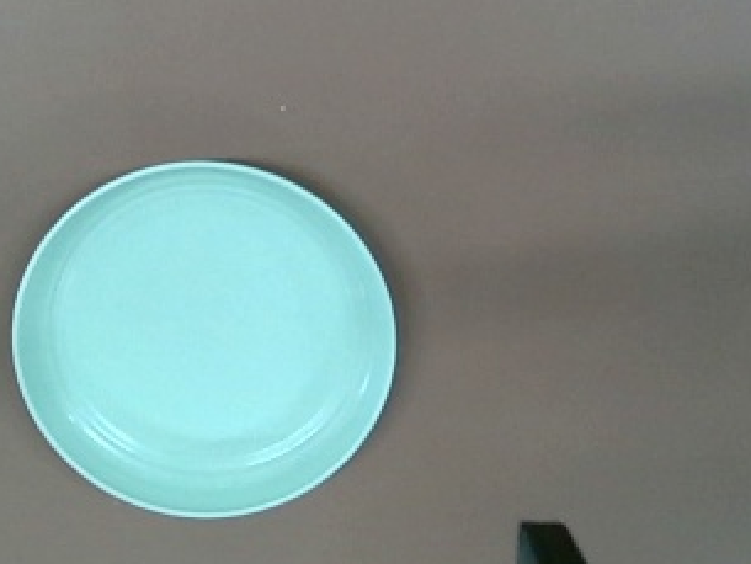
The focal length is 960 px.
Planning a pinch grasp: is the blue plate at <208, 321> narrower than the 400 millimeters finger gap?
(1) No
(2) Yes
2
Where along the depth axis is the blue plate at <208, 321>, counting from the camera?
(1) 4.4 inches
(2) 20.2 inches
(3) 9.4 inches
2
